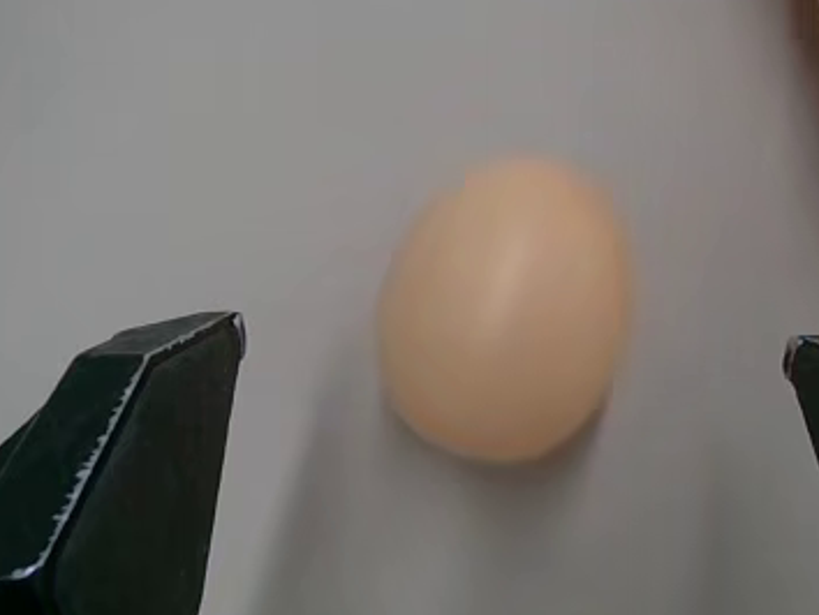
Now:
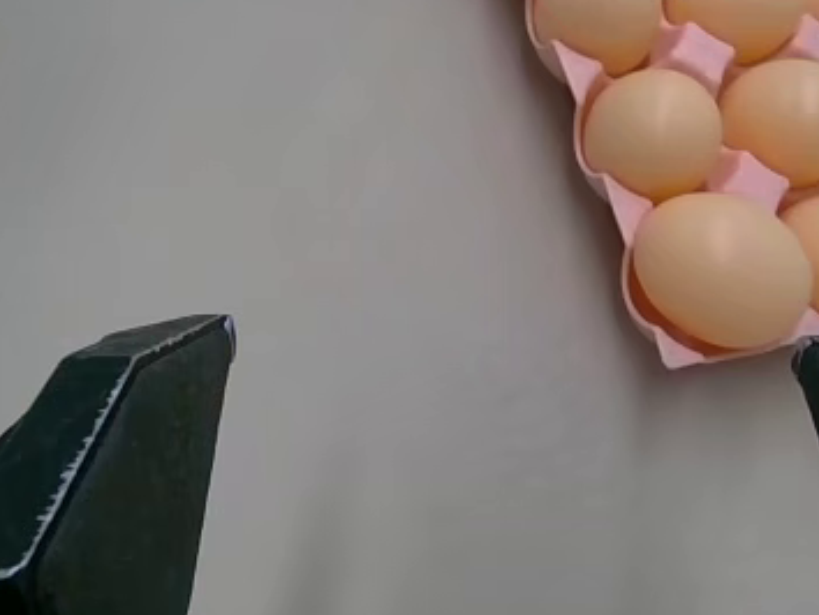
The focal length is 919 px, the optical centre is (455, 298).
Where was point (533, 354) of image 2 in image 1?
[719, 316]
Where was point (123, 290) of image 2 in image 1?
[88, 196]
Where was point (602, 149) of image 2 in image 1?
out of view
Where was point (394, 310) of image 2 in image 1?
hidden
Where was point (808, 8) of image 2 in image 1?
out of view
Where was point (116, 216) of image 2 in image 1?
[84, 78]
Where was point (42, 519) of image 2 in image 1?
on the gripper
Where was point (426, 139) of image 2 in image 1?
out of view
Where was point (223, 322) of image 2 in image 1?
on the gripper
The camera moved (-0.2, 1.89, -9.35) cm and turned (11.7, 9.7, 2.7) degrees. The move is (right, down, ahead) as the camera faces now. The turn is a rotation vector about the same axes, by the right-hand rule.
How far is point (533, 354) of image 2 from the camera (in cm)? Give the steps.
Match in image 1: (719, 316)
Lens distortion: small
With the camera's turn undone = (719, 316) rotated by (-11.7, -9.7, -2.7) degrees = (566, 495)
Disparity in y = 495 − 354 = 141 px
Pixels from centre = 495 − 298 = 197 px
Depth = (focal length × move down − pixels from centre × move ahead) ÷ disparity = (919 × 1.89 − 197 × (-9.35)) ÷ 141 = (1736.91 − (-1841.95)) ÷ 141 = 3578.86 ÷ 141 = 25.4 cm
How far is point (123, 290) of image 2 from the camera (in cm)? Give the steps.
Match in image 1: (88, 196)
Lens distortion: small
With the camera's turn undone = (88, 196) rotated by (-11.7, -9.7, -2.7) degrees = (-108, 407)
Disparity in x = -108 − 123 = -231 px
Pixels from centre = -108 − 455 = -563 px
Depth = (focal length × move right − pixels from centre × move ahead) ÷ disparity = (919 × (-0.2) − (-563) × (-9.35)) ÷ (-231) = (-183.8 − 5264.05) ÷ (-231) = -5447.85 ÷ (-231) = 23.6 cm
